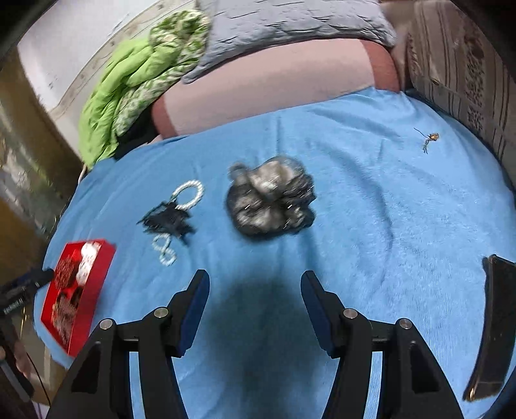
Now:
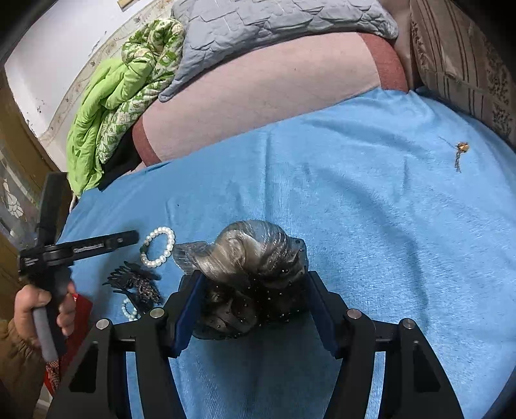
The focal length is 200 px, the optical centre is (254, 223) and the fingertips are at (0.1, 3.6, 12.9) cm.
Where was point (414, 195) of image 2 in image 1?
[385, 163]
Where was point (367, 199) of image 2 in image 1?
[350, 162]
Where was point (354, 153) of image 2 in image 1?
[345, 134]
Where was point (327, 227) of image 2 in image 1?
[321, 178]
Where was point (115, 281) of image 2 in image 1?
[146, 222]
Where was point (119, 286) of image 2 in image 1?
[150, 227]
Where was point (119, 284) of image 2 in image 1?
[149, 225]
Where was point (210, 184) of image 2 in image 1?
[230, 150]
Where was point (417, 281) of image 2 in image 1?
[383, 211]
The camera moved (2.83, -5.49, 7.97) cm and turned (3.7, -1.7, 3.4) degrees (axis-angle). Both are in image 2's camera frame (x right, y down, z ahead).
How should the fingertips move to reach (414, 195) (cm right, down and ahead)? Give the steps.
In image 1: (385, 163)
Lens distortion: too large to triangulate
Depth ≈ 15.3 cm
Right of the camera ≈ 16.3 cm
Down from the camera ≈ -2.9 cm
Offset = (right, down, depth) - fingertips = (16.3, -2.9, 15.3) - (0.1, 3.6, 12.9) = (16.2, -6.5, 2.4) cm
Between the fingers? no
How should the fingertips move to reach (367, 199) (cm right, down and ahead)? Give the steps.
In image 1: (350, 162)
Lens distortion: too large to triangulate
Depth ≈ 17.7 cm
Right of the camera ≈ 11.5 cm
Down from the camera ≈ -2.4 cm
Offset = (right, down, depth) - fingertips = (11.5, -2.4, 17.7) - (0.1, 3.6, 12.9) = (11.4, -6.0, 4.8) cm
Between the fingers? no
